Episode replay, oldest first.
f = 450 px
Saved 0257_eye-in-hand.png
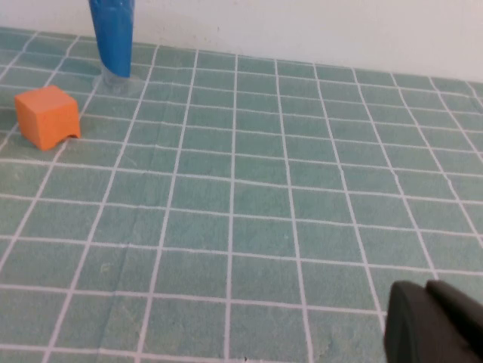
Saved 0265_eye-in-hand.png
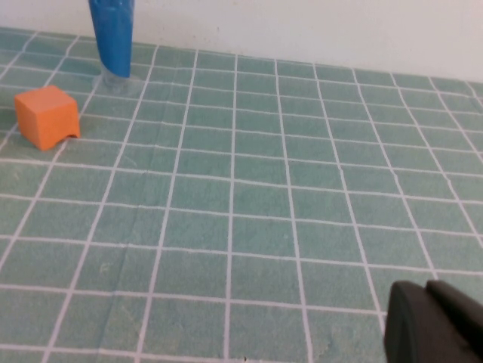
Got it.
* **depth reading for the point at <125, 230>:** 33 centimetres.
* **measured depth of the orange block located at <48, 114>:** 37 centimetres.
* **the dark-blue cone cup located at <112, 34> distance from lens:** 44 centimetres.
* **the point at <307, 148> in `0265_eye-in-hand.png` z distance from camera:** 44 centimetres.
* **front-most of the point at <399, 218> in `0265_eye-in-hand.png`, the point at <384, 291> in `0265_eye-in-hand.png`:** The point at <384, 291> in `0265_eye-in-hand.png`.
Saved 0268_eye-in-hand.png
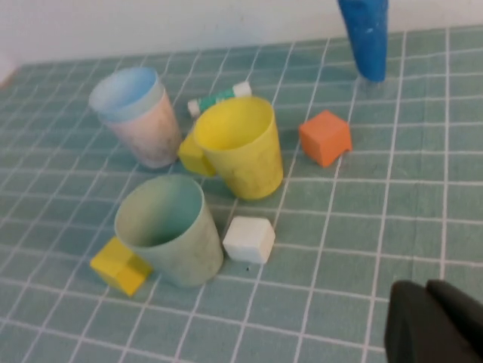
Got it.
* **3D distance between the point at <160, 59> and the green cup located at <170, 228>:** 37 centimetres.
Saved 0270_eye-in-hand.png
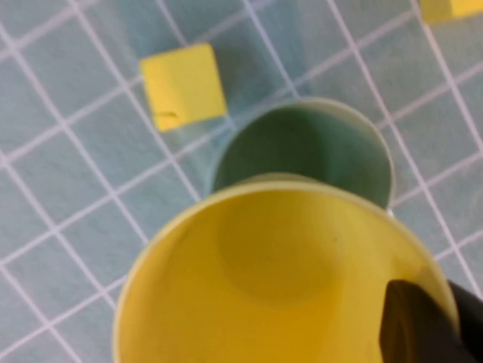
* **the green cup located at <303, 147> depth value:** 27 centimetres.
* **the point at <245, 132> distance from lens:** 26 centimetres.
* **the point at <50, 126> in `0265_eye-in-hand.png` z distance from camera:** 38 centimetres.
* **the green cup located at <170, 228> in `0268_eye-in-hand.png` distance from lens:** 42 centimetres.
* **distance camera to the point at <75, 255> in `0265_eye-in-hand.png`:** 31 centimetres.
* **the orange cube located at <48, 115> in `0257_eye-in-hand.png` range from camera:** 37 centimetres.
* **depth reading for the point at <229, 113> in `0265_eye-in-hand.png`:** 47 centimetres.
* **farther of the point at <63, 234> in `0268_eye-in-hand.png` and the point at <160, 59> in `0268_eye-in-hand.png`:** The point at <160, 59> in `0268_eye-in-hand.png`.
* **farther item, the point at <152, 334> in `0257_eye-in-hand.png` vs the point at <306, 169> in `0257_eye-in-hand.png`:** The point at <306, 169> in `0257_eye-in-hand.png`.
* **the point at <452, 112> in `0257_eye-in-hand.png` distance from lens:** 53 centimetres.
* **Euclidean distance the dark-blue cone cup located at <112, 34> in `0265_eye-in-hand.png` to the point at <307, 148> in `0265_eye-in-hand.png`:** 21 centimetres.
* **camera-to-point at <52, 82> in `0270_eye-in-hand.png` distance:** 25 centimetres.
